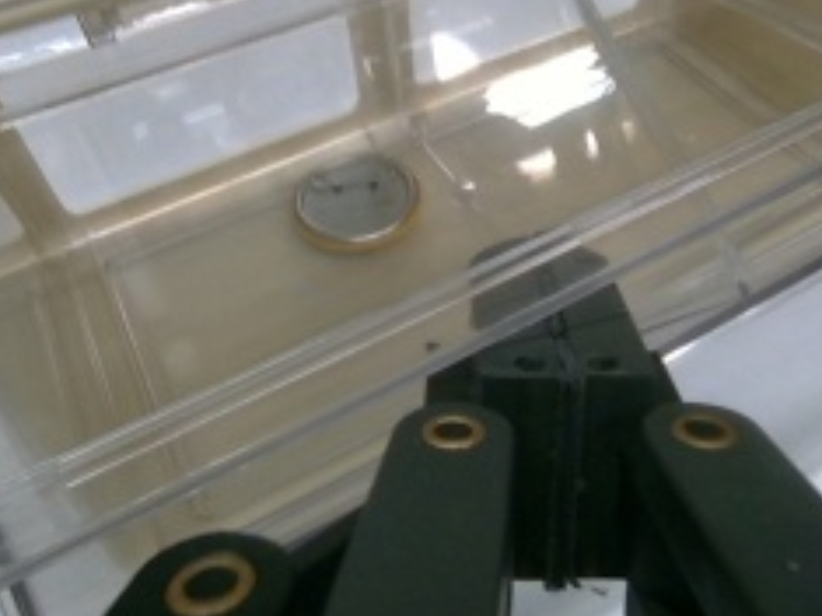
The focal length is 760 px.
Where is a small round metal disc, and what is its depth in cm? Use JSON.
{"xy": [358, 204], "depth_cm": 25.8}
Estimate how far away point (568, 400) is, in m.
0.082
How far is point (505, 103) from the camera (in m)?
0.295
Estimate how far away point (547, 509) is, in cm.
8.3
